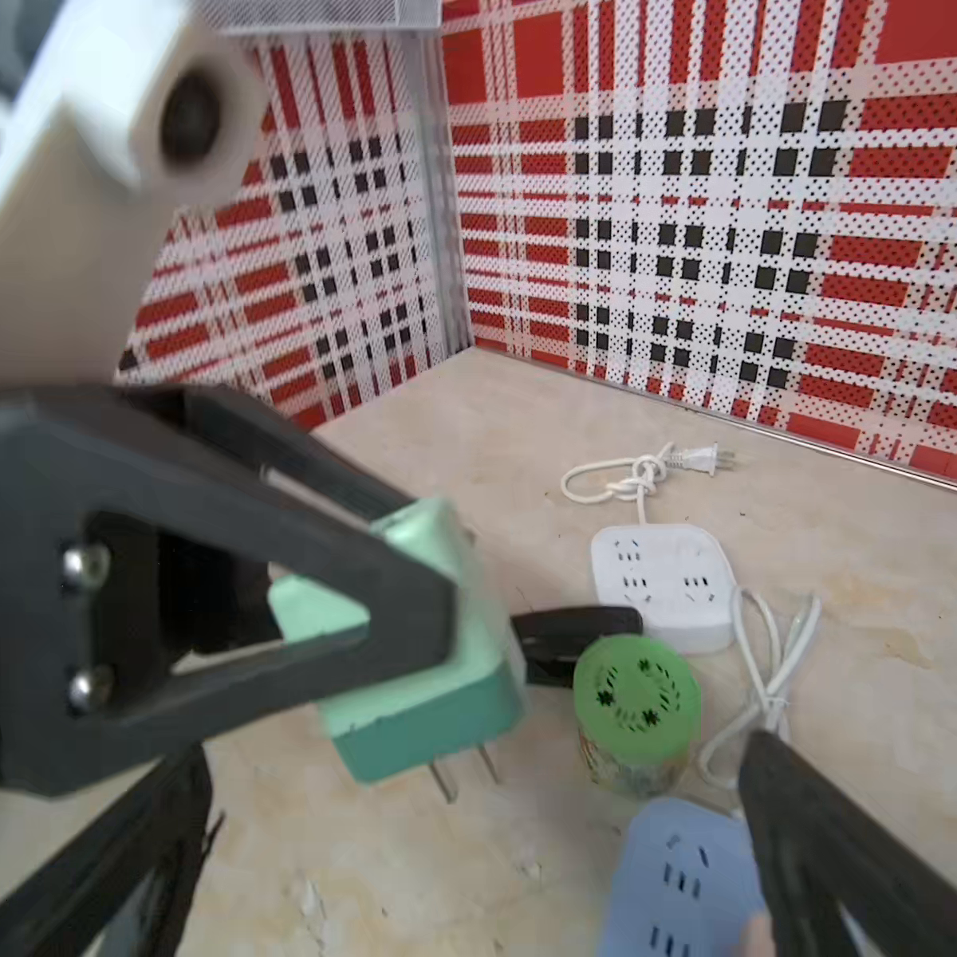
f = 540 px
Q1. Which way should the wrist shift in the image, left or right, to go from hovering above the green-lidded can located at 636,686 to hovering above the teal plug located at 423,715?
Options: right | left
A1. left

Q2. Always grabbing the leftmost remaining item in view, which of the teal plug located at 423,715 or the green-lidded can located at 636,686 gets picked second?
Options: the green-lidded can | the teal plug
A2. the green-lidded can

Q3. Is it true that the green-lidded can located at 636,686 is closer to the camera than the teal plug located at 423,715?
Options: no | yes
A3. no

